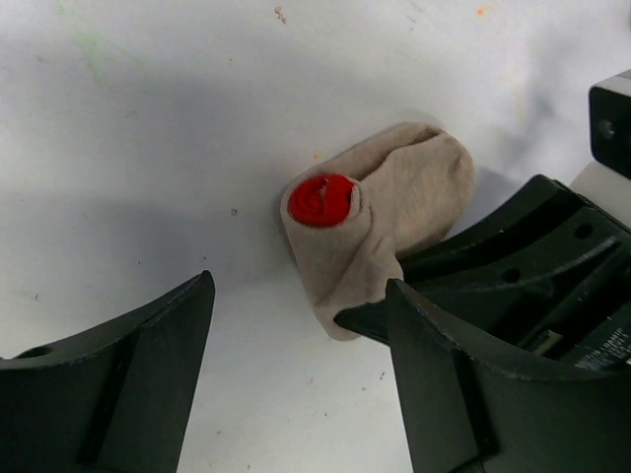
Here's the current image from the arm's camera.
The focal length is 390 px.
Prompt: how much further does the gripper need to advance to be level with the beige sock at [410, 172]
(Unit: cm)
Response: 6.6 centimeters or so.

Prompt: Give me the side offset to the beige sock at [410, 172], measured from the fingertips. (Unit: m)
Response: Best guess: 0.053 meters to the right.

